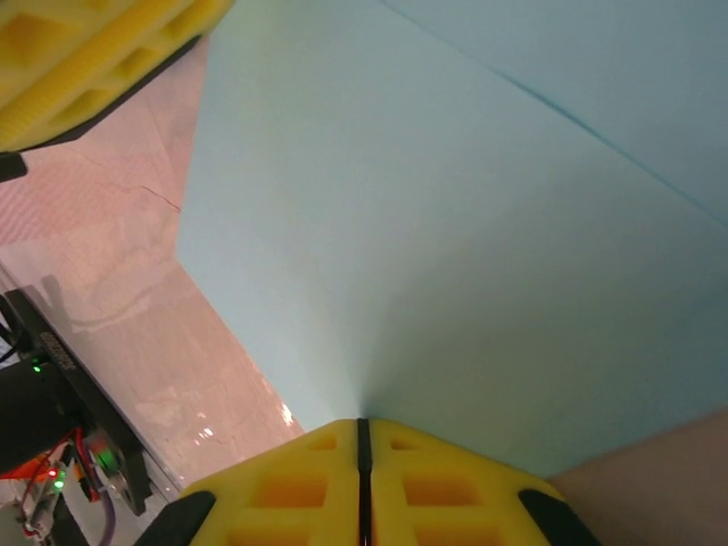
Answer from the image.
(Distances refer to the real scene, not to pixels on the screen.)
Question: How far are pixel <570, 389> and pixel <122, 165> from each other?
Answer: Straight line: 13.2 cm.

Question: Could you estimate how far pixel <25, 75> is from the camera?
Answer: Roughly 4.9 cm from the viewpoint.

Question: What distance is there between pixel <476, 501> and pixel <548, 168>?
Answer: Estimated: 4.7 cm.

Question: What's the distance between pixel <25, 75> and pixel <264, 457>?
Answer: roughly 6.1 cm

Question: Please identify which of pixel <570, 345> and pixel <122, 165> is nearest the camera.
Answer: Pixel <570, 345> sits closer.

Question: Quick sanity check: pixel <264, 457> more than 3 cm out from the camera?
Answer: Yes

Question: Need depth of pixel <548, 168> from the camera.
Answer: Pixel <548, 168> sits about 5.2 cm away.

Question: How far does the camera sit from pixel <570, 389>?
Answer: Roughly 6.0 cm.

